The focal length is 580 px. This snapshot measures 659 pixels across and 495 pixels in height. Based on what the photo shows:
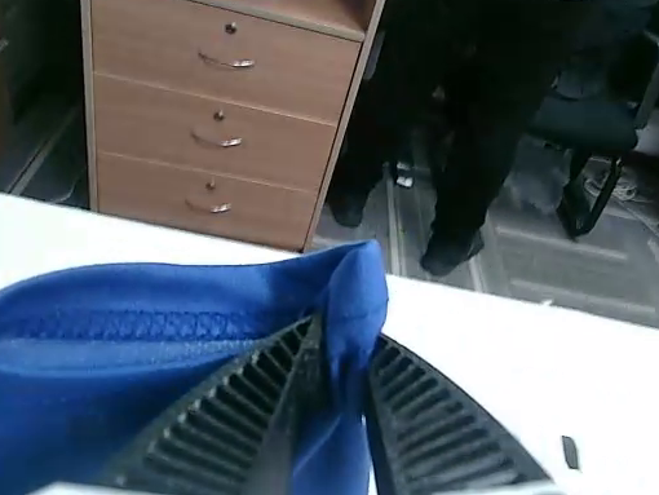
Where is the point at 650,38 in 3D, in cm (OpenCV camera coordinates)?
(93.9, -61.3, 165.7)

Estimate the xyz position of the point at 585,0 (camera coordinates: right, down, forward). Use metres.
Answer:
(0.525, -0.506, 1.169)

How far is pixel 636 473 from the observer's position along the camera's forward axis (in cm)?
37.9

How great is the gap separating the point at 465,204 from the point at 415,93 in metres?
0.312

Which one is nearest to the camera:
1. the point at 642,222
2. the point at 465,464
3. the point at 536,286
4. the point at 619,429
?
the point at 465,464

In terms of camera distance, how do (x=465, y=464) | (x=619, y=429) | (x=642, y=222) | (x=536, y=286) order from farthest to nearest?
1. (x=642, y=222)
2. (x=536, y=286)
3. (x=619, y=429)
4. (x=465, y=464)

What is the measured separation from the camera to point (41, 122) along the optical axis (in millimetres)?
1676

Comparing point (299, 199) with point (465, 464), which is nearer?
point (465, 464)

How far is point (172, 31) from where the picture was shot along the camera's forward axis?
3.829 ft

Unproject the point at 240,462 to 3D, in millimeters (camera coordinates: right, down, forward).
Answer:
(-13, 33, 90)

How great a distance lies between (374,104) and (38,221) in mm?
1122

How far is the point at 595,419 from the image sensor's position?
1.327 feet

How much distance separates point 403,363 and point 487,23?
4.170ft

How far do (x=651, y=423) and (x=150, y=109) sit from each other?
3.715 ft

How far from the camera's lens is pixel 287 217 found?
1.451 meters

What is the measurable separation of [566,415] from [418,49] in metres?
1.087

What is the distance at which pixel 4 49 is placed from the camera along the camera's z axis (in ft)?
5.020

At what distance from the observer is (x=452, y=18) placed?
1254mm

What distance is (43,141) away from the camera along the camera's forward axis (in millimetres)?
1620

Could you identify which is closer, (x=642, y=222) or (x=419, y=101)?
(x=419, y=101)

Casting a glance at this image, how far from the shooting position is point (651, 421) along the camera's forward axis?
1.356 ft

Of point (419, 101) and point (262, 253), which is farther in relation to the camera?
point (419, 101)

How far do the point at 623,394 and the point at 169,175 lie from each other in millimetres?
1148
